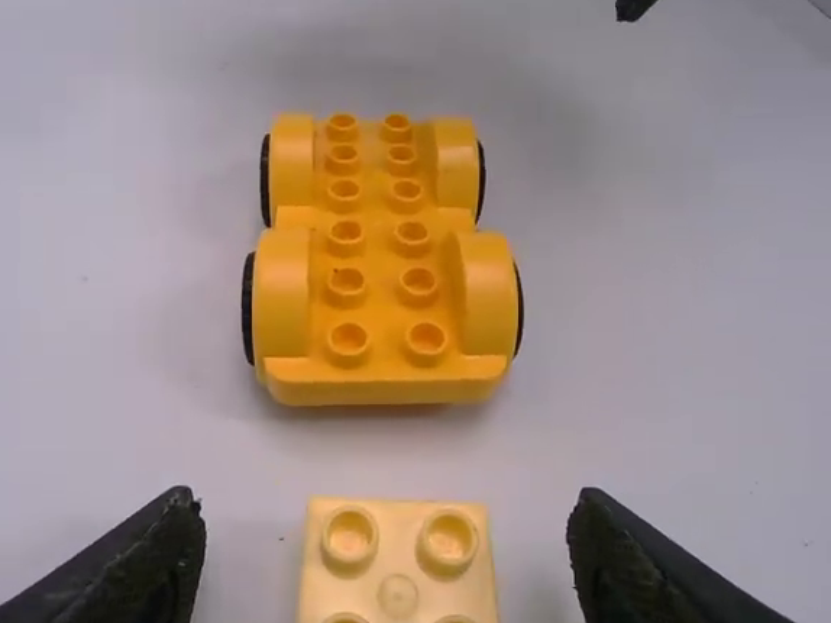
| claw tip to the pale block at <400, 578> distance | 1.0 cm. |
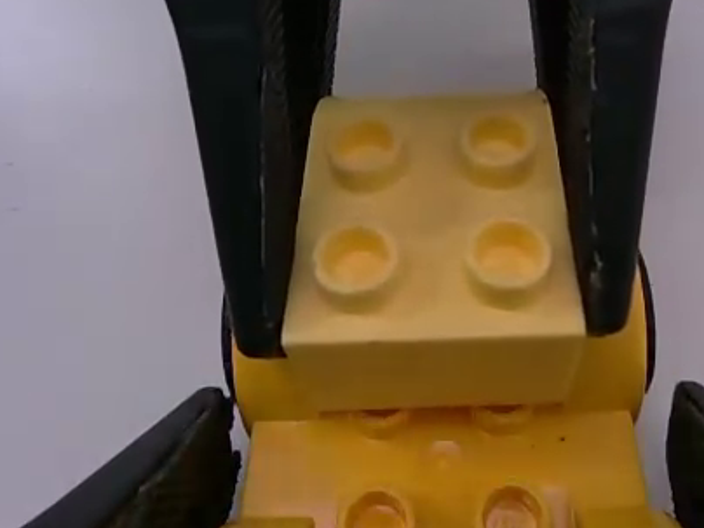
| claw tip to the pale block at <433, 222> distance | 3.2 cm. |
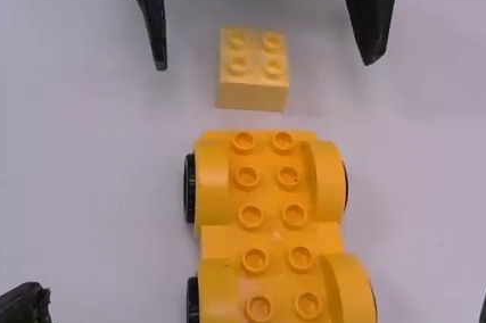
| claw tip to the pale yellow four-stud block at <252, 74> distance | 12.7 cm. |
